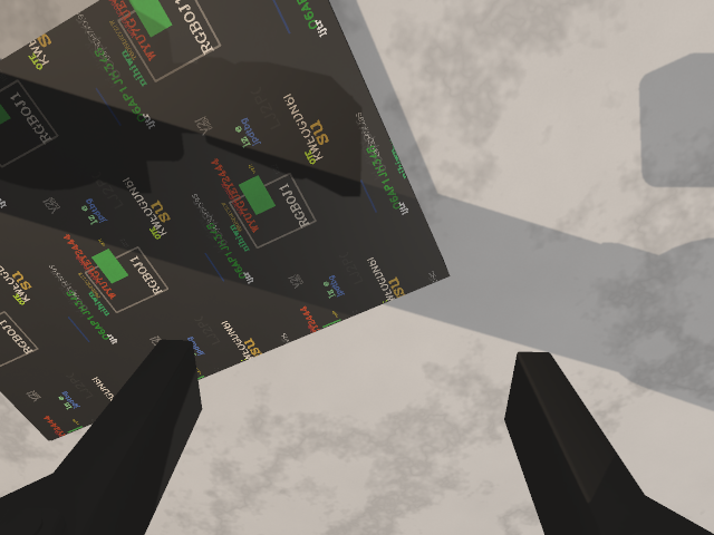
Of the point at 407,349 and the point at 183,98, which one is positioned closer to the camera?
the point at 183,98

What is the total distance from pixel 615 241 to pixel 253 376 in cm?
17.7

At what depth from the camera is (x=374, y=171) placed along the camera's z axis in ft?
0.587

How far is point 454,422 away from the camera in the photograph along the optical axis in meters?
0.253

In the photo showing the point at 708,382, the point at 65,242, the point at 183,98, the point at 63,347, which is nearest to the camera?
the point at 183,98

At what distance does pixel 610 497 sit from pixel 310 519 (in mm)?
254

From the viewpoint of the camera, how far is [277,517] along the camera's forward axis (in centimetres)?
28.4

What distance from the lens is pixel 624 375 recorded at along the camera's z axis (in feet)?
0.789

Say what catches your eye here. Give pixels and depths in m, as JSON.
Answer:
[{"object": "book", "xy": [189, 195], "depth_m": 0.183}]

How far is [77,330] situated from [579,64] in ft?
0.744

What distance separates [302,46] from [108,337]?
144 mm

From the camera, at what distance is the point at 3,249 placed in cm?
19.2

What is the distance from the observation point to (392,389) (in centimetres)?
24.4

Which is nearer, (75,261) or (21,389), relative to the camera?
(75,261)

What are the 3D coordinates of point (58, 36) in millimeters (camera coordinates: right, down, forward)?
(-98, -76, 160)

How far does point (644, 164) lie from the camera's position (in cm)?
19.7

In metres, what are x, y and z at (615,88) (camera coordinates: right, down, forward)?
(0.097, -0.067, 0.185)

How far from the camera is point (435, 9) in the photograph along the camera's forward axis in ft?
0.570
